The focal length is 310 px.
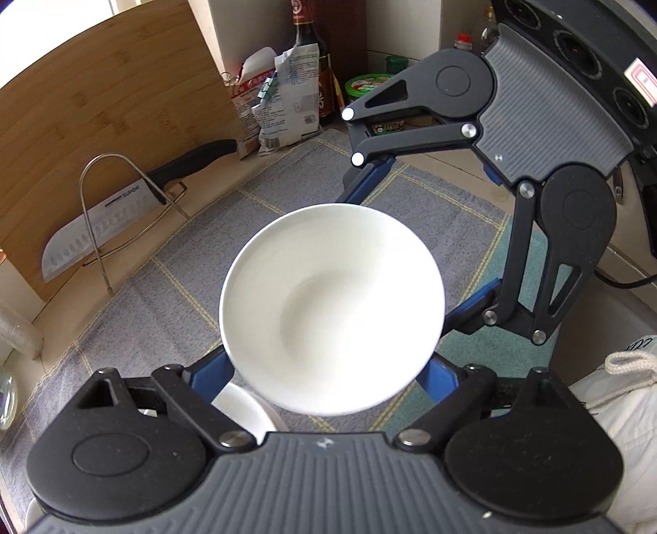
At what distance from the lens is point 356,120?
0.151m

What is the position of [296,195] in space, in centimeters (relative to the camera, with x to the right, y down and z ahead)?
(-3.6, -9.9, 36.9)

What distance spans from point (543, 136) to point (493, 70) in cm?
3.9

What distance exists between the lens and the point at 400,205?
0.345m

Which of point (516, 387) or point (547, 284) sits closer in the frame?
point (516, 387)

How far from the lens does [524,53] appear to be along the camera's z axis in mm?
90

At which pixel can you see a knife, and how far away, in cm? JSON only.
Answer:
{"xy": [123, 210], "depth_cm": 28.8}

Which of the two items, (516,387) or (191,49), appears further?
(191,49)

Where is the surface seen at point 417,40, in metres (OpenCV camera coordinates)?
(0.155, -0.395, 0.386)

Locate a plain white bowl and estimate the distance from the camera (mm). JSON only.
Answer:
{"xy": [333, 308], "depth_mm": 172}

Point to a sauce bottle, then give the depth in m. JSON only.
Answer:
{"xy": [306, 33], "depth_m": 0.346}

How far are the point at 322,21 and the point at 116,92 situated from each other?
1.038 ft

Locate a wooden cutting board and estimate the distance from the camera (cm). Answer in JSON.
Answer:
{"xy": [103, 123], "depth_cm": 24.1}

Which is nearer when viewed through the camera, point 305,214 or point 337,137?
point 305,214

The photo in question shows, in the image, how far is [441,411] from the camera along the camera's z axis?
0.224ft

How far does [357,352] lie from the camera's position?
0.154 m

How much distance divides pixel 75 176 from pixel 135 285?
14.8 centimetres

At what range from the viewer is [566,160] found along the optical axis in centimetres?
9.6

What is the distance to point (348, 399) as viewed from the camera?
121 millimetres

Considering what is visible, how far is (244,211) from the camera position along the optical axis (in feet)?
1.188

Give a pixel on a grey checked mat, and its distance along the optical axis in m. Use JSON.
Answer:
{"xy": [173, 263], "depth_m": 0.325}

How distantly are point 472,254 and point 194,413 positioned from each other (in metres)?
0.302
